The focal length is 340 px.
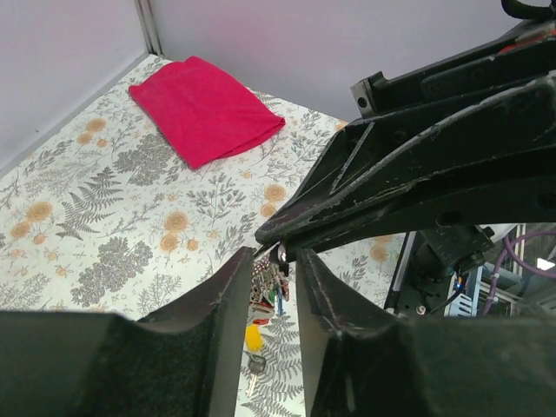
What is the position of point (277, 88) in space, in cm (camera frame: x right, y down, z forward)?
(-0.6, -30.0, 80.7)

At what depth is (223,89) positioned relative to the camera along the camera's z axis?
736mm

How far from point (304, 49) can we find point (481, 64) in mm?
654

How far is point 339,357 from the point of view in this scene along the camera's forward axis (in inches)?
1.88

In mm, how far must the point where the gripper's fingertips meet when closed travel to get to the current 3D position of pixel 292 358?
372

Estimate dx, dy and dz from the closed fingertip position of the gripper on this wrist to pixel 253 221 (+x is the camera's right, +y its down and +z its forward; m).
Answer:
(-0.043, -0.005, 0.438)

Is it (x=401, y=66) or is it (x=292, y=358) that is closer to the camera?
(x=292, y=358)

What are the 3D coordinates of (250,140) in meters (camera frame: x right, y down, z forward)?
(-0.059, -0.146, 0.676)

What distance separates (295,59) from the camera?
0.729 metres

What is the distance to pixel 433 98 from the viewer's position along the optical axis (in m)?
0.139

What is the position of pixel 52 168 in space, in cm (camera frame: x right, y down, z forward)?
(-42.6, -8.3, 62.5)

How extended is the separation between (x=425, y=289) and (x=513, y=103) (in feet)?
1.554

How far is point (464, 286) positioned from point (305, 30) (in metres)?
0.560

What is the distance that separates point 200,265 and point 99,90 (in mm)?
501

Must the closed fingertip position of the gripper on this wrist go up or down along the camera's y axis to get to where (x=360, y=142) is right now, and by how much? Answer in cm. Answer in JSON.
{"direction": "up", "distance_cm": 5.2}

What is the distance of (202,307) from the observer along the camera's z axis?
3.19 inches

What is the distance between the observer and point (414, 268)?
1.781 feet

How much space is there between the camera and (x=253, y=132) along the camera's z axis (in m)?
0.685

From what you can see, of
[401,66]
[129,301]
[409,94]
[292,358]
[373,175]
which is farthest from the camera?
[401,66]

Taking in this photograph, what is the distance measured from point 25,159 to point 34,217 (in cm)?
14.4

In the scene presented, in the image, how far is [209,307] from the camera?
0.081 m

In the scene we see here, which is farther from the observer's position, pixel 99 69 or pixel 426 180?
pixel 99 69

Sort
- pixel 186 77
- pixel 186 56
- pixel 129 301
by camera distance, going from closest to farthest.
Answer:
pixel 129 301, pixel 186 77, pixel 186 56

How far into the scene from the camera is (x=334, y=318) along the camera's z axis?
73 mm

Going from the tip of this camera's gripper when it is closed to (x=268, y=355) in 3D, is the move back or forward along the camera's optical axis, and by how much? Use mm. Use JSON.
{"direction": "forward", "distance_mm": 322}

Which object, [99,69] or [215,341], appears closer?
[215,341]

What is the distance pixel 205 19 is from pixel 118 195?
44.3 centimetres
